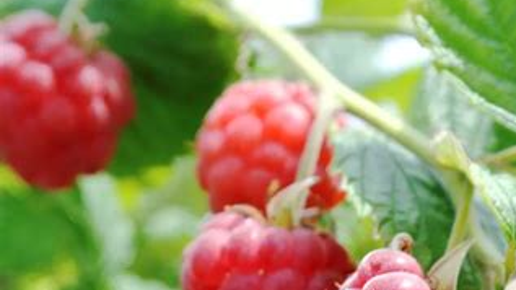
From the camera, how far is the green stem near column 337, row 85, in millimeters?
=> Roughly 230 millimeters.
